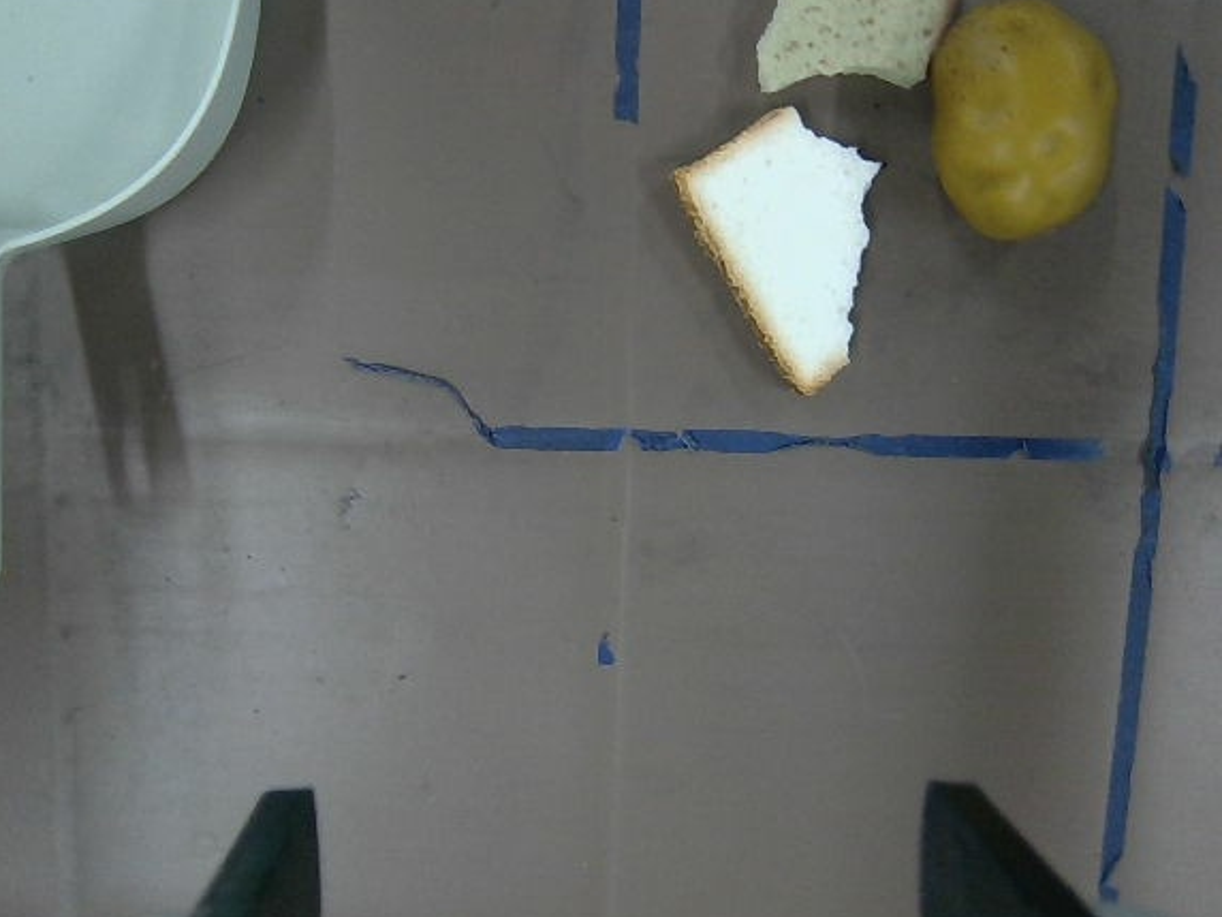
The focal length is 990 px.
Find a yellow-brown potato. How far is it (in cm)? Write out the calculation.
Position in the image: (1024, 118)
Edge pixels: (934, 119), (1116, 119)
Size in the image = 1116 - 934 = 182 px
Actual size: about 6.7 cm
Distance from the camera = focal length * actual size / size in the image = 990 * 6.7 / 182 = 36.4 cm
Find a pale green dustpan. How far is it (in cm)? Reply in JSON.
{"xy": [24, 65], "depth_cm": 41.2}
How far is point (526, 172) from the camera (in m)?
0.421
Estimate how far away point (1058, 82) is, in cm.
37.4
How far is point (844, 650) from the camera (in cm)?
44.9
